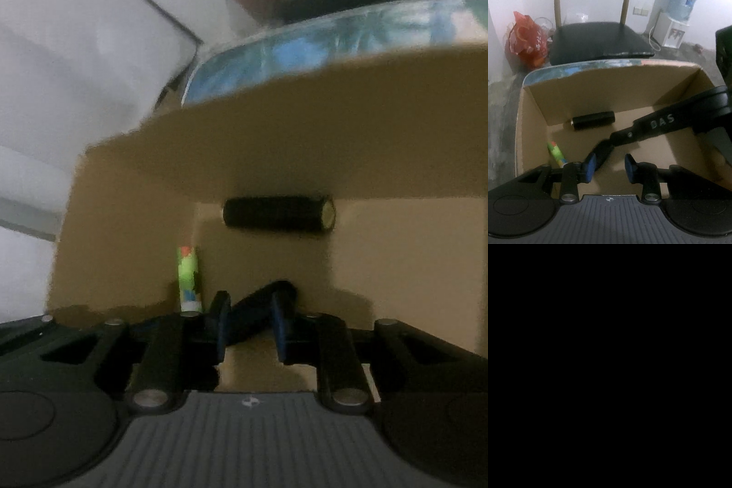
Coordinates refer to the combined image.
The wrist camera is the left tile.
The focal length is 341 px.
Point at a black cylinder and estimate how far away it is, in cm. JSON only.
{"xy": [277, 214], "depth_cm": 20.4}
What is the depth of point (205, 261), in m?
0.255
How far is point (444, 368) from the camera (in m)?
0.062
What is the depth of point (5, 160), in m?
0.689
